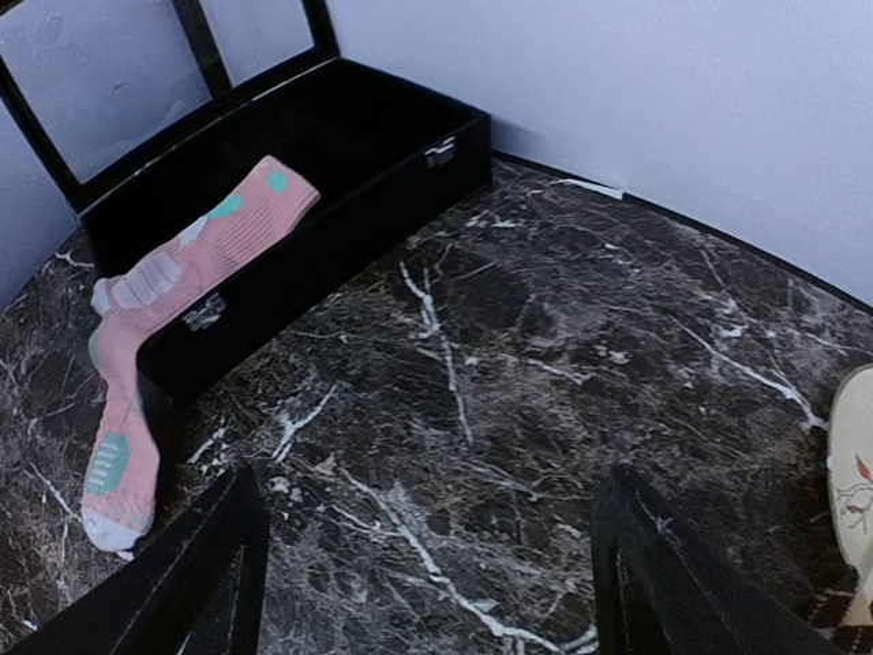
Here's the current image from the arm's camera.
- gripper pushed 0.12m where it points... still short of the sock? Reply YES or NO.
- YES
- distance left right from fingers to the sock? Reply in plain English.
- Best guess: 0.197m to the left.
